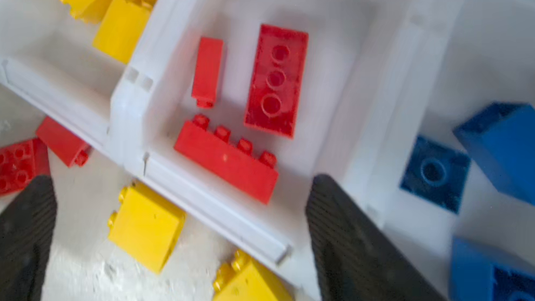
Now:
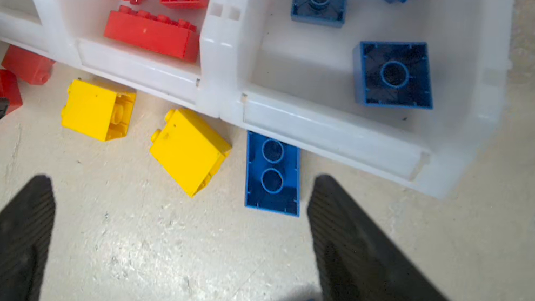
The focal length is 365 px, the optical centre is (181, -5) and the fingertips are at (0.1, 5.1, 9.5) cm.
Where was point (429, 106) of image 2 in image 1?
out of view
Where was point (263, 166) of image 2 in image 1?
out of view
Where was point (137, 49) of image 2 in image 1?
[211, 176]
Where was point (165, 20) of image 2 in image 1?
[248, 149]
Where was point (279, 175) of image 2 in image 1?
out of view
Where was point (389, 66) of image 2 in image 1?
out of view
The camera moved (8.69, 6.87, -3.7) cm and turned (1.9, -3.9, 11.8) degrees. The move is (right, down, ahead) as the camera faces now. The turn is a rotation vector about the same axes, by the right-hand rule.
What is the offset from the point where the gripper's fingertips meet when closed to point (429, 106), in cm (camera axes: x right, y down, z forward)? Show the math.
Match in image 1: out of view, so can't triangulate
Estimated depth ~ 18.5 cm
Right of the camera ~ 12.6 cm
Down from the camera ~ 5.3 cm
From the fingertips = (right, down, depth) - fingertips = (12.6, 5.3, 18.5) - (0.1, 5.1, 9.5) = (12.5, 0.2, 9.0) cm
Would closing now pinch that exact spot? no
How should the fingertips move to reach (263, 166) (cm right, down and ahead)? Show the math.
Match in image 1: out of view, so can't triangulate
Estimated depth ~ 22.8 cm
Right of the camera ~ 5.2 cm
Down from the camera ~ 10.0 cm
From the fingertips = (right, down, depth) - fingertips = (5.2, 10.0, 22.8) - (0.1, 5.1, 9.5) = (5.1, 4.9, 13.3) cm
Would closing now pinch that exact spot? no
